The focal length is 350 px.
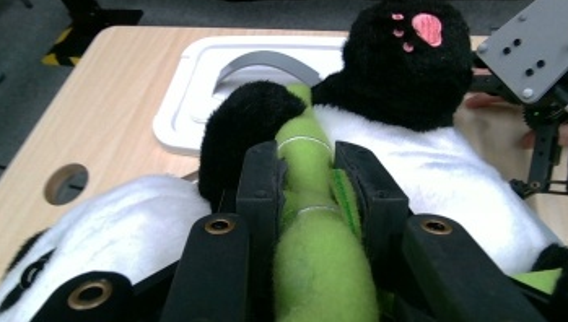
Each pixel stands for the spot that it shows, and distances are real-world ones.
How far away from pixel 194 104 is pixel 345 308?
360mm

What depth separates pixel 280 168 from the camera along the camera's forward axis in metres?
0.100

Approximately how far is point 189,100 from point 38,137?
0.187 metres

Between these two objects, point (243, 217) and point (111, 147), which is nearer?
point (243, 217)

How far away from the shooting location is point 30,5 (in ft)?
5.662

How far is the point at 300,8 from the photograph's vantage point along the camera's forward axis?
4.195 feet

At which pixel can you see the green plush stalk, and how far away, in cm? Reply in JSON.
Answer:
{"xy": [310, 204], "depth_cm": 8.9}

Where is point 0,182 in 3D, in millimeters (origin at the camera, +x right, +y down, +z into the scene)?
(-312, 24, 379)

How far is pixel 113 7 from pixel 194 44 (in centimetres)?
142.7

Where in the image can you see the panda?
[438, 161]

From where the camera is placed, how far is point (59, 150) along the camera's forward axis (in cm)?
39.3

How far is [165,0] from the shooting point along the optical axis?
1502 millimetres

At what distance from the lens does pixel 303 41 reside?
1.397 feet

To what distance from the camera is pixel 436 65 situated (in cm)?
14.6

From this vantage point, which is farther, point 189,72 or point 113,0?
point 113,0

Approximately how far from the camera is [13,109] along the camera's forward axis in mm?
1355

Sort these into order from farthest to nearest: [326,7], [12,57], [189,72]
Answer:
[12,57] > [326,7] > [189,72]

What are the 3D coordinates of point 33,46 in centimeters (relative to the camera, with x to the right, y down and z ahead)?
(-113.5, -52.0, 155.4)

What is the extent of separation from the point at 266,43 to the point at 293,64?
0.317 ft
